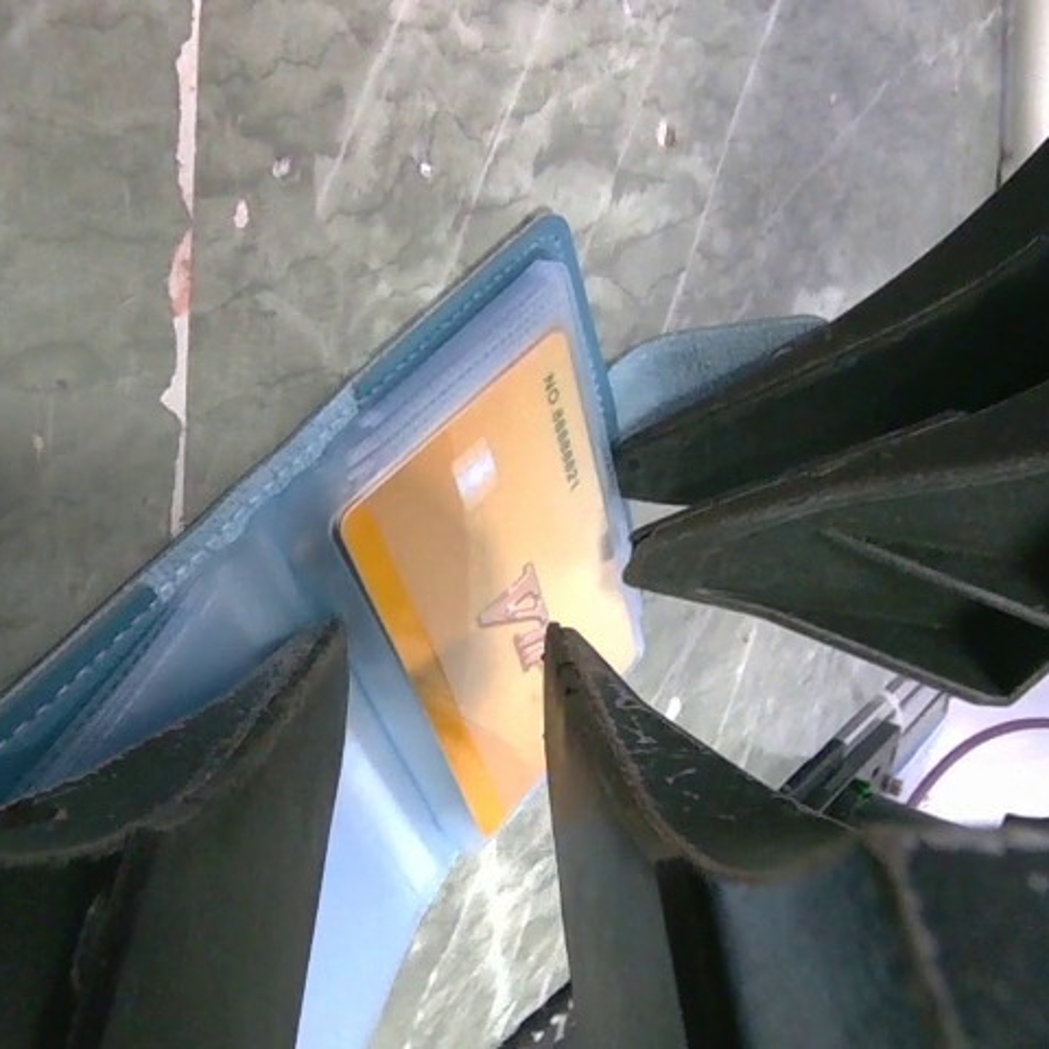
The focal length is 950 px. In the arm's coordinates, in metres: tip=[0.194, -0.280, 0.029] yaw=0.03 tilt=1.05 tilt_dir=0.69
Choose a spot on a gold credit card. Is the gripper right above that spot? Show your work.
Gold credit card: pixel (479, 529)
Where the gripper would land: (407, 629)
Error right in the picture ≈ 0.016 m
Error up in the picture ≈ 0.013 m
Picture right, in the arm's axes = (cos(yaw), sin(yaw)) = (cos(0.03), sin(0.03)) = (1.000, 0.030)
Picture up, in the arm's axes = (-sin(yaw), cos(yaw)) = (-0.030, 1.000)
Move = error right × picture right + error up × picture up = 0.016 × (1.000, 0.030) + 0.013 × (-0.030, 1.000) = (0.016, 0.013) m
Target = tip + move = (0.194, -0.280) + (0.016, 0.013) = (0.210, -0.267) m
Length of the move = √(0.016² + 0.013²) = 0.021 m
Lined up (within 0.02 m)? 0.021 ≥ 0.02, so no
